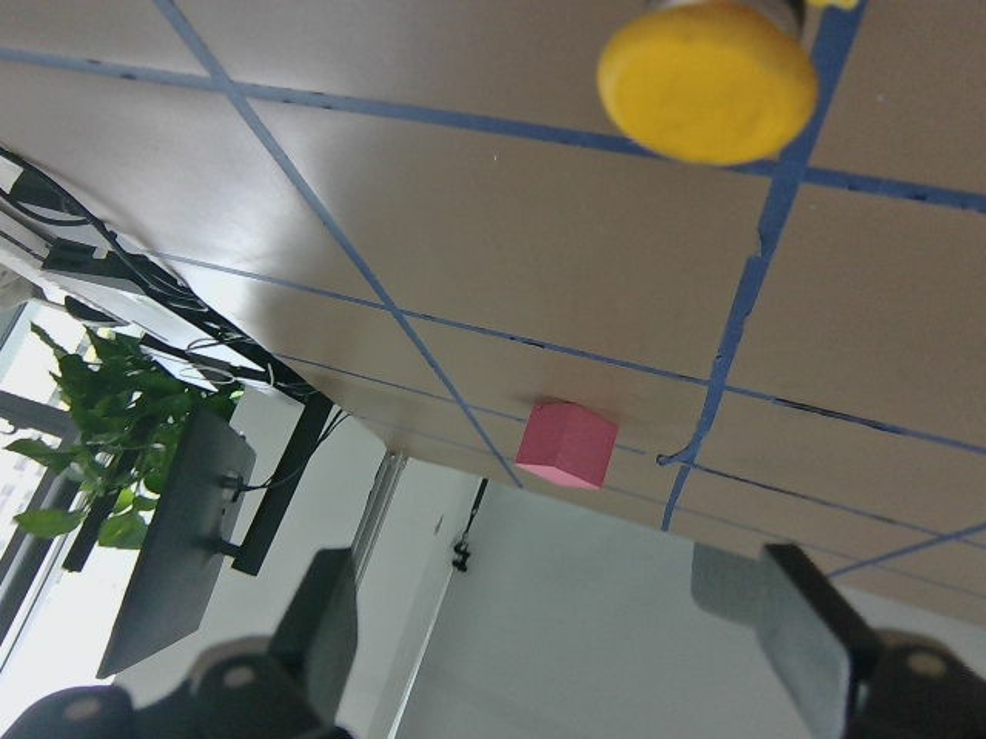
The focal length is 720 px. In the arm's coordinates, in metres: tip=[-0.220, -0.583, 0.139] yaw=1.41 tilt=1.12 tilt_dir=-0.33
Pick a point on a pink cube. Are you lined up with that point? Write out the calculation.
Pink cube: at (566, 447)
Going straight down, the gripper lands at: (693, 113)
Offset right in the image ≈ -0.006 m
Offset up in the image ≈ -0.436 m
Image right, in the arm's axes = (cos(yaw), sin(yaw)) = (cos(1.41), sin(1.41)) = (0.160, 0.987)
Image up, in the arm's axes = (-sin(yaw), cos(yaw)) = (-0.987, 0.160)
Move = offset right × image right + offset up × image up = -0.006 × (0.160, 0.987) + (-0.436) × (-0.987, 0.160) = (0.429, -0.076) m
Target = tip + move = (-0.220, -0.583) + (0.429, -0.076) = (0.209, -0.659) m
Distance to move = √(0.429² + (-0.076)²) = 0.436 m
Lined up (within 0.02 m)? 0.436 ≥ 0.02, so no
